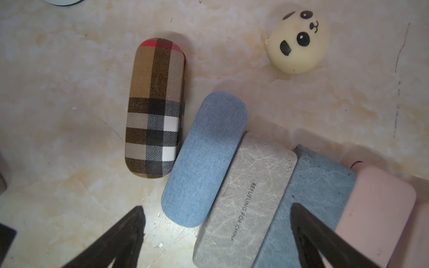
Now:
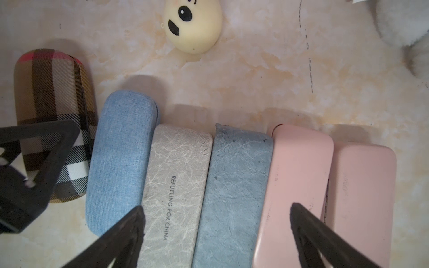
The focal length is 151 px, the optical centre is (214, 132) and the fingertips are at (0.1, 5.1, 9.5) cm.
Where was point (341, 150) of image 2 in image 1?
[422, 205]
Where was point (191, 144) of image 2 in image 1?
[277, 158]
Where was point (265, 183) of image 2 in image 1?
[339, 215]
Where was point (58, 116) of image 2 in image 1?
[166, 101]
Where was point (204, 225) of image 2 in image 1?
[271, 238]
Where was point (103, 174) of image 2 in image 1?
[192, 164]
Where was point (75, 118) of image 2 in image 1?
[177, 107]
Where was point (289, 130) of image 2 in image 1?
[371, 171]
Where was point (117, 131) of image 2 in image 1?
[215, 129]
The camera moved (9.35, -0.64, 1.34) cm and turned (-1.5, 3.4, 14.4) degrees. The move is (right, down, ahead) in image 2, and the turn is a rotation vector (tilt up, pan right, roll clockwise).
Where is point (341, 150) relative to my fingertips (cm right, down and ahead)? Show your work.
Match in image 1: (422, 205)
Lens distortion: small
With the camera's turn undone = (422, 205) rotated by (1.5, -3.4, -14.4) degrees = (406, 147)
Shift in x = 406 − 341 = 65 px
Pixels from centre = 406 − 214 = 192 px
Depth = (focal length × move right − pixels from centre × move ahead) ÷ shift = (151 × 9.35 − 192 × 1.34) ÷ 65 = (1411.85 − 257.28) ÷ 65 = 1154.57 ÷ 65 = 17.8 cm
Right of the camera = (x − centre x) × depth ÷ focal length = (341 − 214) × 17.8 ÷ 151 = 15.0 cm
Down from the camera = (y − centre y) × depth ÷ focal length = (150 − 132) × 17.8 ÷ 151 = 2.1 cm
From the fingertips = (right, down, depth) − fingertips = (15.0, 2.1, 17.8) − (0.1, 5.1, 9.5) = (14.9, -3.0, 8.3) cm
Between the fingers? no
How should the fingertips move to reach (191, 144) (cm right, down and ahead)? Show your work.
Match in image 1: (277, 158)
Lens distortion: small
With the camera's turn undone = (277, 158) rotated by (1.5, -3.4, -14.4) degrees = (270, 139)
Shift in x = 270 − 191 = 79 px
Pixels from centre = 270 − 214 = 56 px
Depth = (focal length × move right − pixels from centre × move ahead) ÷ shift = (151 × 9.35 − 56 × 1.34) ÷ 79 = (1411.85 − 75.04) ÷ 79 = 1336.81 ÷ 79 = 16.9 cm
Right of the camera ≈ -2.6 cm
Down from the camera ≈ 1.2 cm
From the fingertips = (right, down, depth) − fingertips = (-2.6, 1.2, 16.9) − (0.1, 5.1, 9.5) = (-2.7, -3.9, 7.4) cm
Between the fingers? no
